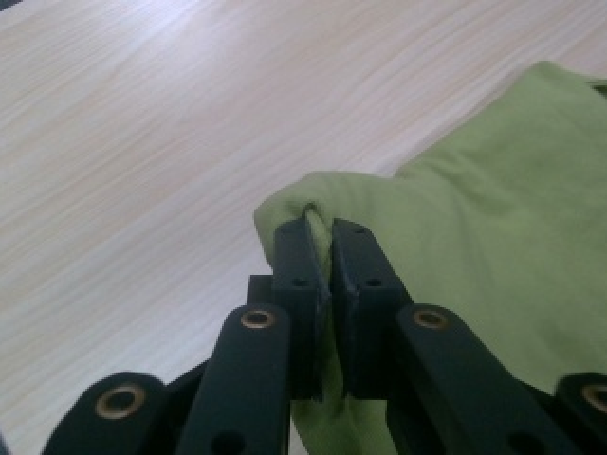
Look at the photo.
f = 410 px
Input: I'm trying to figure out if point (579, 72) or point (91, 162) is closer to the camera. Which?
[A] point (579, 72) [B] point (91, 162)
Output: [B] point (91, 162)
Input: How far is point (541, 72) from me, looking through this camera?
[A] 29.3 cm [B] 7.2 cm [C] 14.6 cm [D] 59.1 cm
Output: [A] 29.3 cm
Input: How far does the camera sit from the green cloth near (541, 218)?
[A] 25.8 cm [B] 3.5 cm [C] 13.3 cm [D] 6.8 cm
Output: [A] 25.8 cm
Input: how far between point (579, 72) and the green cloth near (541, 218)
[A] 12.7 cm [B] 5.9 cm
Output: [A] 12.7 cm
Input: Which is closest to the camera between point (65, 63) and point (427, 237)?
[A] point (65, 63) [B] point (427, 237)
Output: [B] point (427, 237)
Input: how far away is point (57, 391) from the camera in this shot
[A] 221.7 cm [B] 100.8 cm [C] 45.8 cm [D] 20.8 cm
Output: [D] 20.8 cm
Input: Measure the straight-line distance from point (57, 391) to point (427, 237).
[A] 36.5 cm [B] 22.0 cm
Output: [B] 22.0 cm
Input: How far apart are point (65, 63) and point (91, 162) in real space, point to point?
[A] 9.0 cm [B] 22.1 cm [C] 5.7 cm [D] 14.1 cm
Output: [A] 9.0 cm
